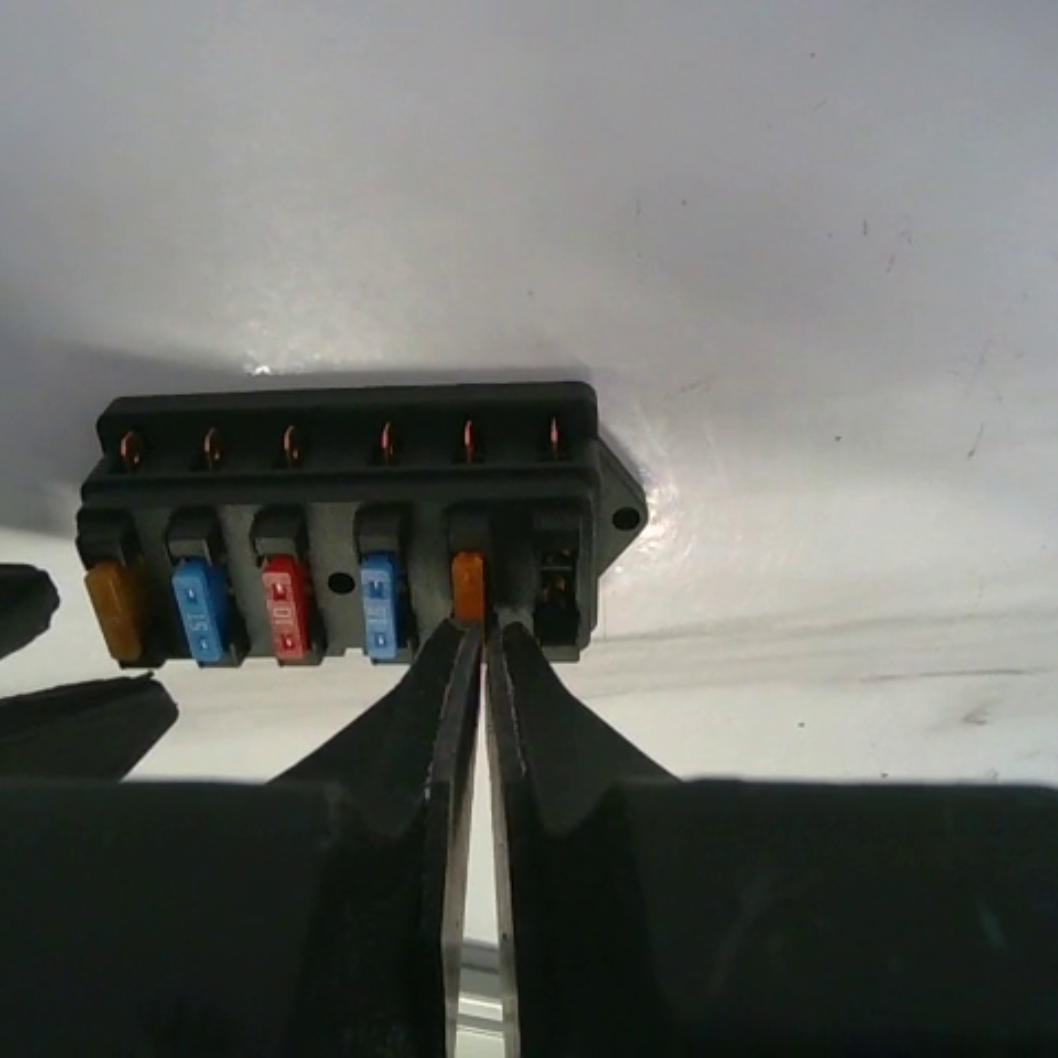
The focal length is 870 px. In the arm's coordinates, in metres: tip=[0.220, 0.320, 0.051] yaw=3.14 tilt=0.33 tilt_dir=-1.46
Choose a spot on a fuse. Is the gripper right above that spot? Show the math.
Fuse: at (199, 583)
Going straight down, the gripper lands at: (477, 534)
Error right in the image ≈ -0.046 m
Error up in the image ≈ 0.009 m, after correcting for the viewing angle (in raw pixels, the point is below the landing spot)
Image right, in the arm's axes = (cos(yaw), sin(yaw)) = (cos(3.14), sin(3.14)) = (-1.000, 0.002)
Image up, in the arm's axes = (-sin(yaw), cos(yaw)) = (-0.002, -1.000)
Move = error right · image right + error up · image up = -0.046 · (-1.000, 0.002) + 0.009 · (-0.002, -1.000) = (0.046, -0.009) m
Goal = tip + move = (0.220, 0.320) + (0.046, -0.009) = (0.266, 0.311) m
Distance to move = √(0.046² + (-0.009)²) = 0.047 m
Lined up (within 0.02 m)? 0.047 ≥ 0.02, so no
